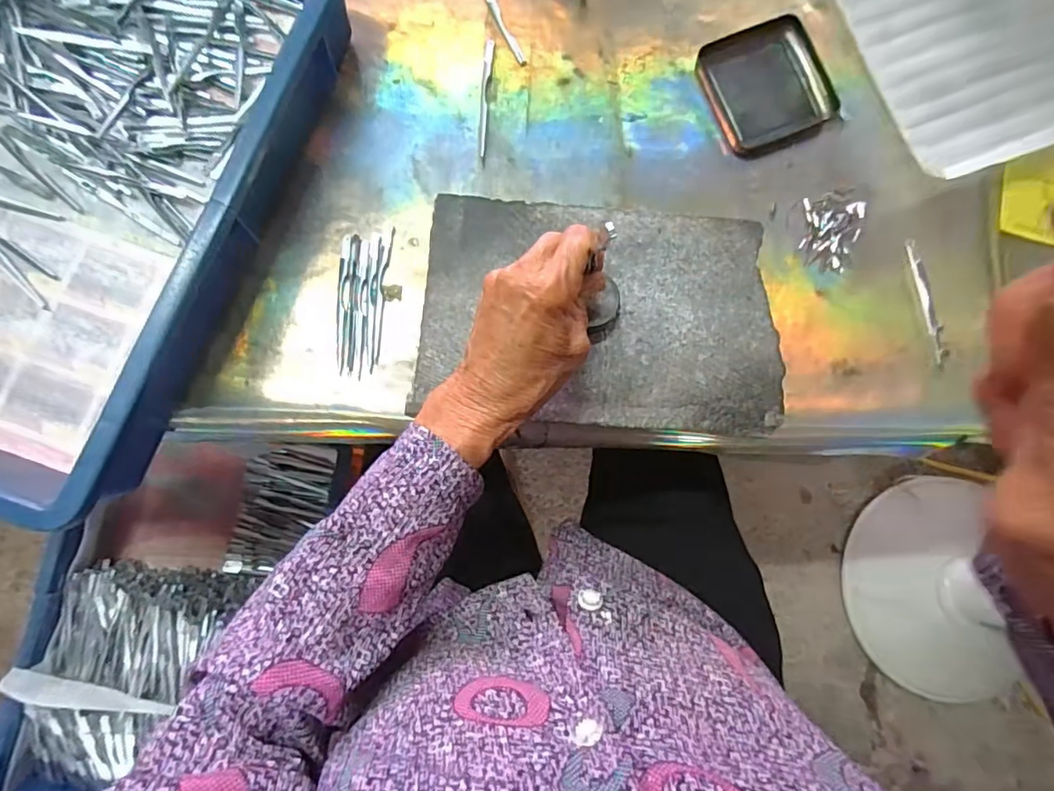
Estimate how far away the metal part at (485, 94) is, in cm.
42.9
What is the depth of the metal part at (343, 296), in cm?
39.9
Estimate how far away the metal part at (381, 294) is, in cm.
40.4
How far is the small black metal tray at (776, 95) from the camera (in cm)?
44.6
